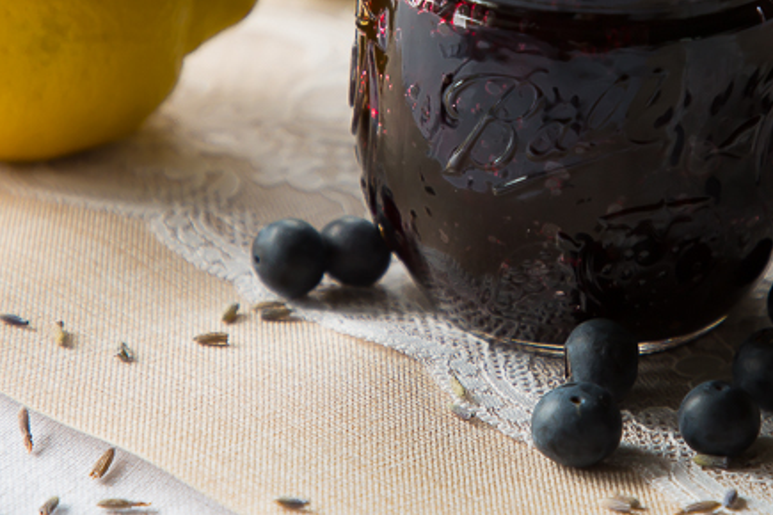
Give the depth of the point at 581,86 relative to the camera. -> about 0.326 meters
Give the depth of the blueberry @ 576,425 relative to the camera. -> about 0.332 meters
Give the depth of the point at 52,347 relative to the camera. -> about 0.358 meters
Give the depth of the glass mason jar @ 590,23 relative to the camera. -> about 0.325 meters
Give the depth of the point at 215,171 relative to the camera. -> about 0.414 meters
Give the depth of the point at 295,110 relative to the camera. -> about 0.439 meters
